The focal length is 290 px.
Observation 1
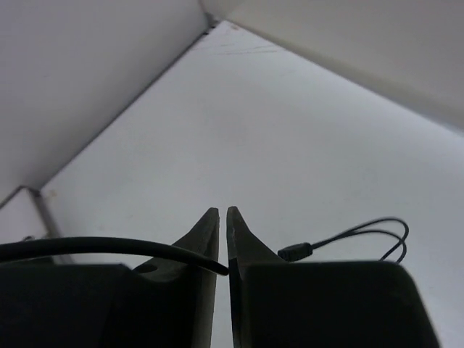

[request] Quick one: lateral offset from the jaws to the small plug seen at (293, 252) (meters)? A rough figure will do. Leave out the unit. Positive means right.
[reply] 0.11
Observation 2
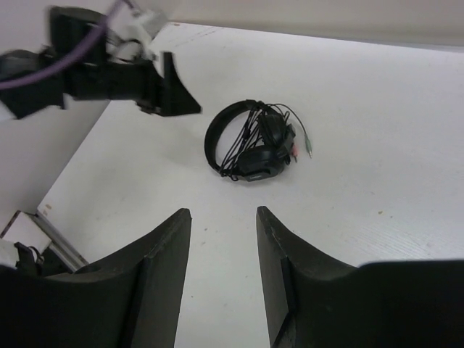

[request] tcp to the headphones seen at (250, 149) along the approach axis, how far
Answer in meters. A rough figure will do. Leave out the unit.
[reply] 0.29
